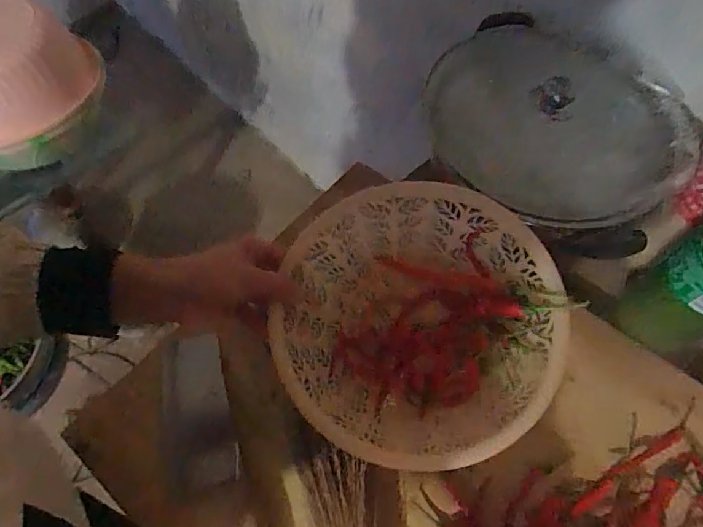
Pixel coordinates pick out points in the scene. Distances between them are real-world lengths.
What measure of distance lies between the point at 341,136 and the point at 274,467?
1177mm

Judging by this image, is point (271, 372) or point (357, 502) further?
point (271, 372)

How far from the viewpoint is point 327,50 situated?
51.31 inches

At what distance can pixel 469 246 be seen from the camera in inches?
20.33

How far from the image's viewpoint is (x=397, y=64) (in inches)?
49.98

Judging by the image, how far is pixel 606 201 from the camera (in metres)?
0.622

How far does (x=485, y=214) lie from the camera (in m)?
0.475

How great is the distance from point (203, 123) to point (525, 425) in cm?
159.9

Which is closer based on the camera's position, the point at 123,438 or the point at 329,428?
the point at 329,428

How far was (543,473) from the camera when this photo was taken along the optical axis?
0.552 metres

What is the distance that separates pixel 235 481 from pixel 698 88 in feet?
2.612

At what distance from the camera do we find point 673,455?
56.2 cm

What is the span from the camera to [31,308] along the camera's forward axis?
38.8cm

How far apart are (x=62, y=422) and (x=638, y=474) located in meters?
0.681

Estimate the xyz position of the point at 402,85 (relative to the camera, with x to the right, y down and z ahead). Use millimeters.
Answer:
(139, -490, 1341)

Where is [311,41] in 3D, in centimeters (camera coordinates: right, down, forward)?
(-10.8, -59.5, 130.7)

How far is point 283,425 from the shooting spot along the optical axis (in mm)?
594

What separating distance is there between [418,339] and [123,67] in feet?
5.522

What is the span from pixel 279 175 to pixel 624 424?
1364 mm

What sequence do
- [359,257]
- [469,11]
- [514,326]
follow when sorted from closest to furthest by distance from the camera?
1. [514,326]
2. [359,257]
3. [469,11]

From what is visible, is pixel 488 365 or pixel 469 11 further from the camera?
pixel 469 11

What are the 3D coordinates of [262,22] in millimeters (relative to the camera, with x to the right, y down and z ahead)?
(-240, -652, 1319)

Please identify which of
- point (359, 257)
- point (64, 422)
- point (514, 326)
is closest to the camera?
point (514, 326)
